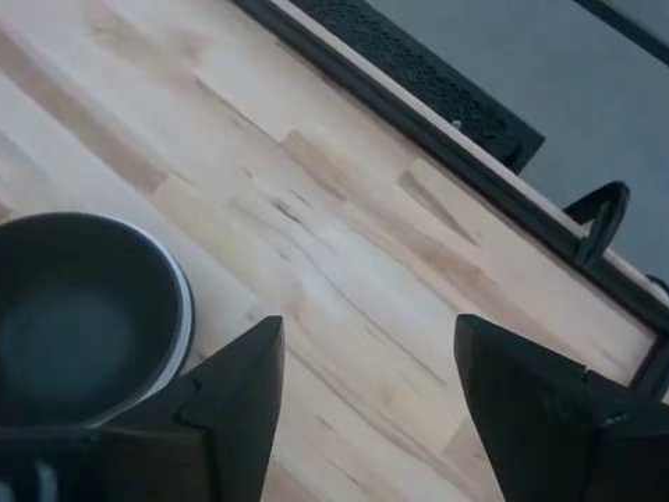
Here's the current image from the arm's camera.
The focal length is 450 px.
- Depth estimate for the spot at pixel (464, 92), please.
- 0.817 m
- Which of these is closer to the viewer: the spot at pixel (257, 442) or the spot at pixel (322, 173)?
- the spot at pixel (257, 442)
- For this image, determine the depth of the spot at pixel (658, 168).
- 1.484 m
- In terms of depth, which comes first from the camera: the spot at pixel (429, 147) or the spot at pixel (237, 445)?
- the spot at pixel (237, 445)
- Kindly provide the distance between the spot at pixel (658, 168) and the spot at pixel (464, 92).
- 1.060 m
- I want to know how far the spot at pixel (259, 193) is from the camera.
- 0.449 m
